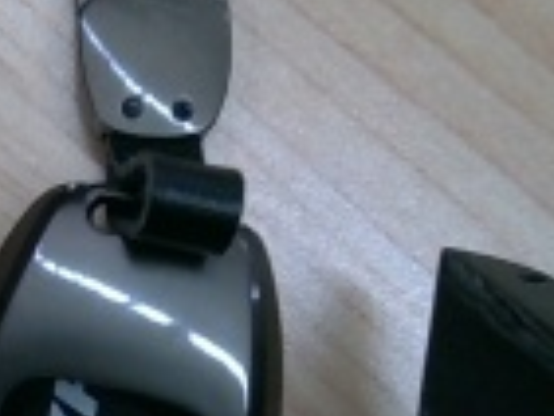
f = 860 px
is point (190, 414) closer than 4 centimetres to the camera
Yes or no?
no

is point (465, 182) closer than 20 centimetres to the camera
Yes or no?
yes

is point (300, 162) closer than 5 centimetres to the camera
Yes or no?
no

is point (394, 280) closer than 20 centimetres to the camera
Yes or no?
yes

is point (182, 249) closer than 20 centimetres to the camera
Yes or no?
yes

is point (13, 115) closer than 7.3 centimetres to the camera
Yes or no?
no

